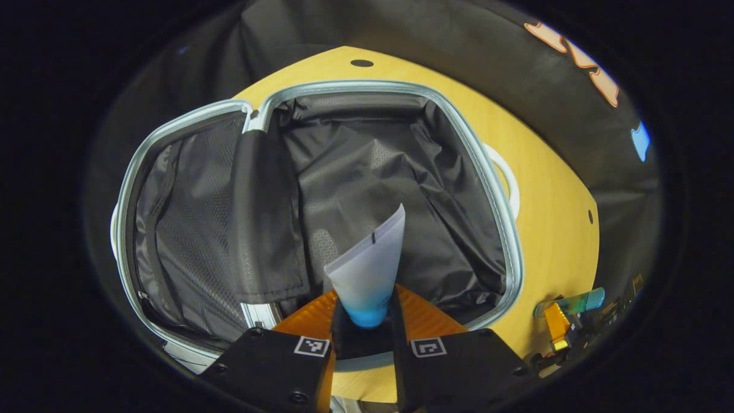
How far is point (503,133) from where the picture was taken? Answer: The depth is 32.2 cm.
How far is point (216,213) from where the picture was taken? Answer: The depth is 13.5 cm.
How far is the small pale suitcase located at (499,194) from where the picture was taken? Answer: The depth is 15.8 cm.
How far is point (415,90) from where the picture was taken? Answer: The depth is 20.5 cm.
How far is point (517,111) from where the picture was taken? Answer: The depth is 33.5 cm.
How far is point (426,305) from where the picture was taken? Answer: The depth is 10.1 cm.
